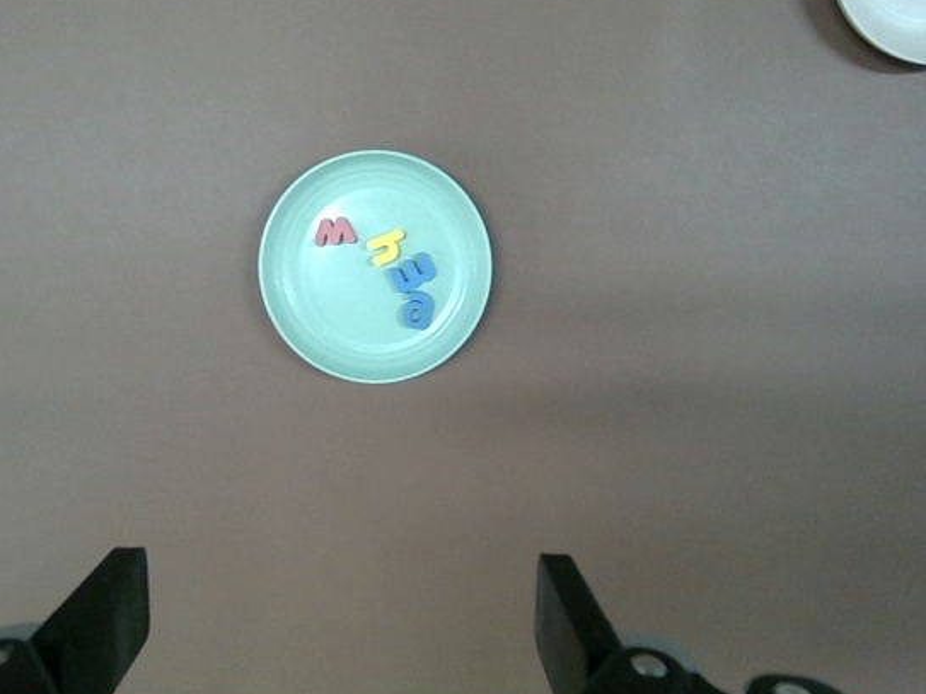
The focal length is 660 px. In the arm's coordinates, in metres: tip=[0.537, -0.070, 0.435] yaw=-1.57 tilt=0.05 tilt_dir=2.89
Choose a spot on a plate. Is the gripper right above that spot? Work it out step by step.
Plate: at (374, 248)
Spot straight below the gripper: (380, 340)
Gap right in the picture ≈ -0.004 m
Gap up in the picture ≈ 0.083 m
Picture right, in the arm's axes = (cos(yaw), sin(yaw)) = (cos(-1.57), sin(-1.57)) = (0.001, -1.000)
Picture up, in the arm's axes = (-sin(yaw), cos(yaw)) = (1.000, 0.001)
Move = gap right × picture right + gap up × picture up = -0.004 × (0.001, -1.000) + 0.083 × (1.000, 0.001) = (0.083, 0.004) m
Target = tip + move = (0.537, -0.070) + (0.083, 0.004) = (0.620, -0.066) m
Distance to move = √(0.083² + 0.004²) = 0.083 m
Lined up (within 0.02 m)? 0.083 ≥ 0.02, so no
